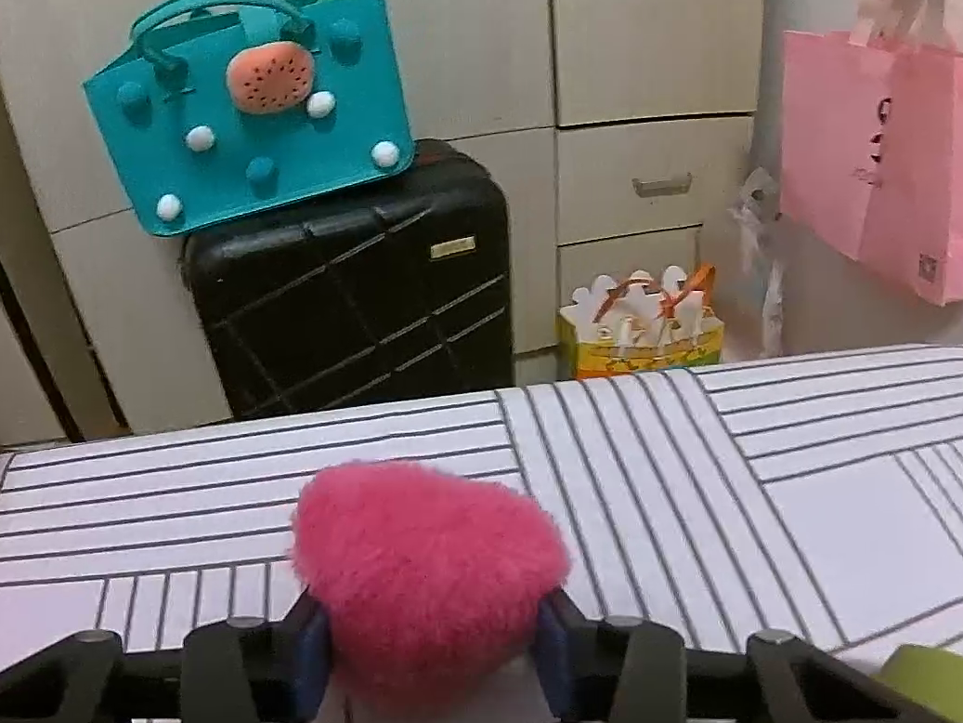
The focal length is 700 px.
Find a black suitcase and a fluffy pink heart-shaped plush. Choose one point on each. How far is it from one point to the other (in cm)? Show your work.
Black suitcase: at (365, 294), depth ≈ 71.7 cm
Fluffy pink heart-shaped plush: at (432, 571), depth ≈ 13.2 cm
Offset across the image ≈ 18.1 cm
Depth offset = 71.7 - 13.2 = 58.5 cm
Straight-line distance = sqrt(offset across the image^2 + depth offset^2) = sqrt(18.1^2 + 58.5^2) = 61.2 cm
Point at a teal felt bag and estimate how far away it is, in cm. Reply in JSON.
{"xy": [272, 101], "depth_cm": 57.9}
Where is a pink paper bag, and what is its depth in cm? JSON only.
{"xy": [886, 151], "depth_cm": 58.7}
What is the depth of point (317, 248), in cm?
67.2
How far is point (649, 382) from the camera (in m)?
0.233
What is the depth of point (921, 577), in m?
0.159
